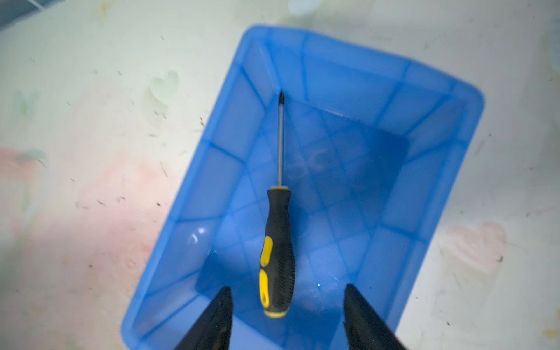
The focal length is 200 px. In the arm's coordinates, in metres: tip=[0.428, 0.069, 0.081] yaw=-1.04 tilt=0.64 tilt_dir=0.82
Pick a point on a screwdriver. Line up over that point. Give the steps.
Screwdriver: pixel (277, 274)
Where the gripper would land: (294, 269)
Offset right in the picture: about -0.011 m
Offset up in the picture: about -0.001 m
Picture right, in the arm's axes = (cos(yaw), sin(yaw)) = (cos(-1.04), sin(-1.04)) = (0.506, -0.862)
Picture up, in the arm's axes = (-sin(yaw), cos(yaw)) = (0.862, 0.506)
Move = offset right * picture right + offset up * picture up = -0.011 * (0.506, -0.862) + (-0.001) * (0.862, 0.506) = (-0.006, 0.009) m
New position = tip + move = (0.428, 0.069) + (-0.006, 0.009) = (0.422, 0.078) m
Length of the move = sqrt((-0.006)^2 + 0.009^2) = 0.011 m
Lined up already (within 0.02 m)? 0.011 < 0.02, so yes
